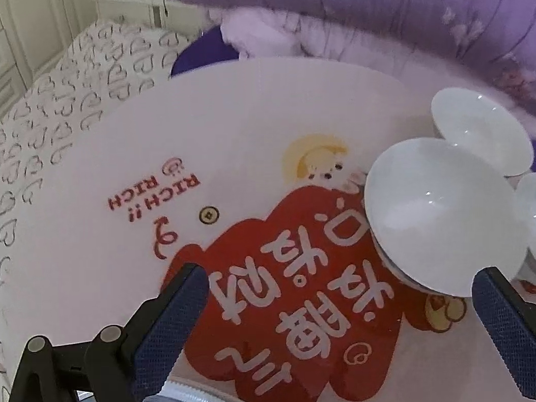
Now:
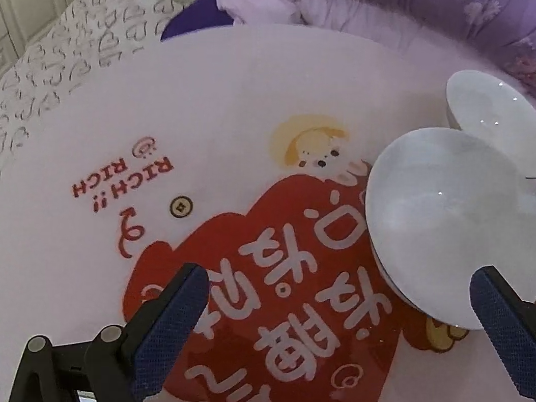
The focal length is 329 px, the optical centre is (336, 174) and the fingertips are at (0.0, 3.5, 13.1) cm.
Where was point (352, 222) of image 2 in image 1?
[356, 223]
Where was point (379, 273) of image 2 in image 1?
[383, 264]
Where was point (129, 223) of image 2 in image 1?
[163, 230]
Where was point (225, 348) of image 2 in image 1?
[251, 332]
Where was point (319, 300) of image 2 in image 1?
[331, 288]
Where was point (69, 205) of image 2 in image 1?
[106, 217]
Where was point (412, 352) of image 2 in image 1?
[414, 332]
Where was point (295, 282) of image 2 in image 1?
[310, 274]
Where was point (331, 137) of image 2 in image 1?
[335, 153]
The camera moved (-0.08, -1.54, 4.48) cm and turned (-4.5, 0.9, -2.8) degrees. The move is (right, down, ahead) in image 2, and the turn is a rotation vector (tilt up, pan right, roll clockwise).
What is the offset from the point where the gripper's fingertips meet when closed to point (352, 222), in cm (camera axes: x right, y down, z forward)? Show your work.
Same point in image 1: (356, 223)
Lens distortion: small
Corrected for the turn = (356, 223) rotated by (4.5, -0.9, 2.8) degrees = (349, 198)
Disparity in y = 198 - 222 = -24 px
Pixels from centre = 198 - 174 = 24 px
Depth = (focal length * move down - pixels from centre * move ahead) / disparity = (329 * (-1.54) - 24 * 4.48) / (-24) = (-506.66 - 107.52) / (-24) = -614.18 / (-24) = 25.6 cm
Right of the camera = (x - centre x) * depth / focal length = (352 - 336) * 25.6 / 329 = 1.2 cm
Down from the camera = (y - centre y) * depth / focal length = (222 - 174) * 25.6 / 329 = 3.7 cm
Offset = (right, down, depth) - fingertips = (1.2, 3.7, 25.6) - (0.0, 3.5, 13.1) = (1.2, 0.2, 12.5) cm
Would closing now pinch that exact spot? no
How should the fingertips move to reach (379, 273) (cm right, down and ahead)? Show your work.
Same point in image 1: (383, 264)
Lens distortion: small
Corrected for the turn = (383, 264) rotated by (4.5, -0.9, 2.8) degrees = (373, 239)
Disparity in y = 239 - 273 = -34 px
Pixels from centre = 239 - 174 = 65 px
Depth = (focal length * move down - pixels from centre * move ahead) / disparity = (329 * (-1.54) - 65 * 4.48) / (-34) = (-506.66 - 291.2) / (-34) = -797.86 / (-34) = 23.5 cm
Right of the camera ≈ 3.3 cm
Down from the camera ≈ 7.3 cm
Offset = (right, down, depth) - fingertips = (3.3, 7.3, 23.5) - (0.0, 3.5, 13.1) = (3.3, 3.8, 10.4) cm
Would closing now pinch that exact spot? no
